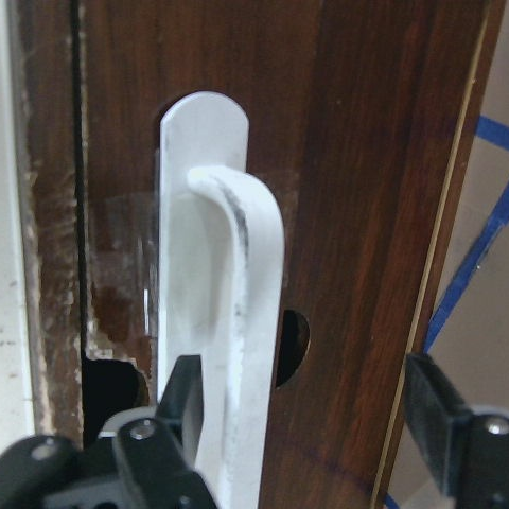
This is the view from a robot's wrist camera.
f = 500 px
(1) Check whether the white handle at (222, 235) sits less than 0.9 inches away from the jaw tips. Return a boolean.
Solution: False
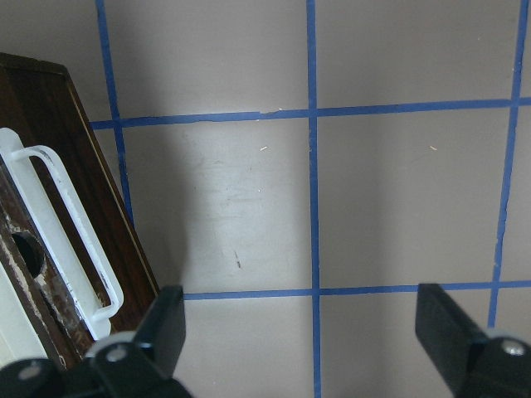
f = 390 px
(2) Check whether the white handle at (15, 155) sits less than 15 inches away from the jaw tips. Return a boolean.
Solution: True
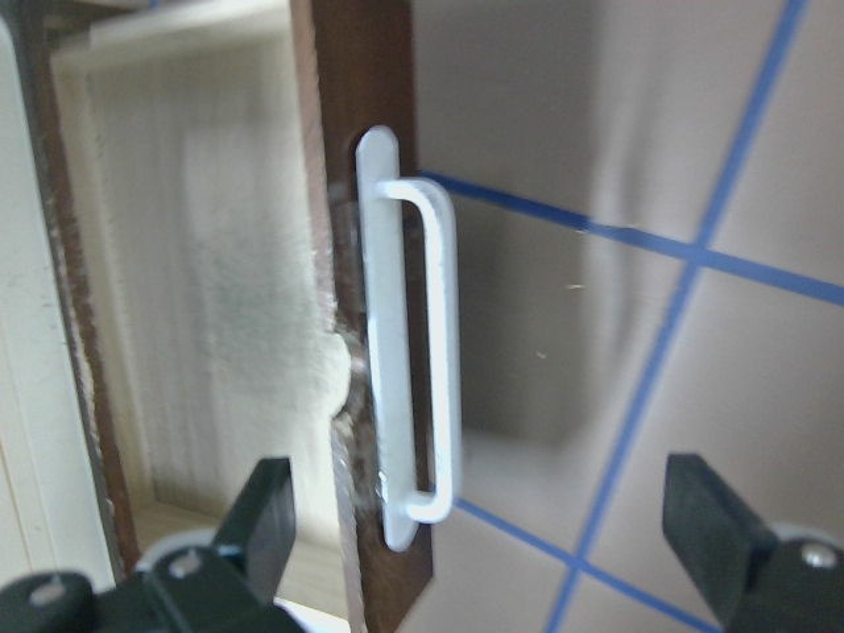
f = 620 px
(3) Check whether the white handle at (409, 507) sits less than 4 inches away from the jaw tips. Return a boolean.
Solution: False
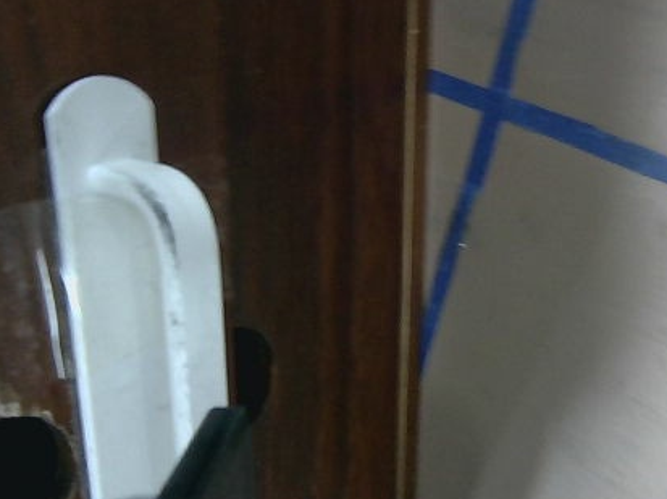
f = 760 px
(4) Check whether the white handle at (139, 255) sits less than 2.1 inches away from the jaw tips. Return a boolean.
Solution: False
